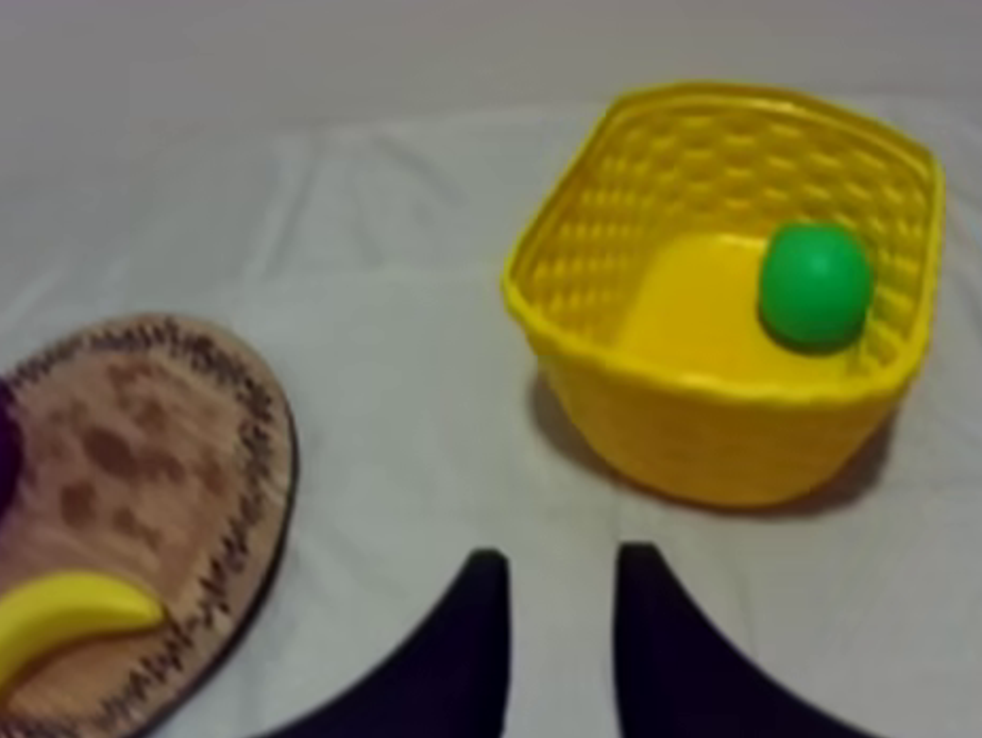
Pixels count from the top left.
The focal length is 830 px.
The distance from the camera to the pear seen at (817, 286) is forty-one centimetres.
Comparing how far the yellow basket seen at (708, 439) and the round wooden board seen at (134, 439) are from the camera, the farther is the round wooden board.
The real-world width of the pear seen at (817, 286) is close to six centimetres.
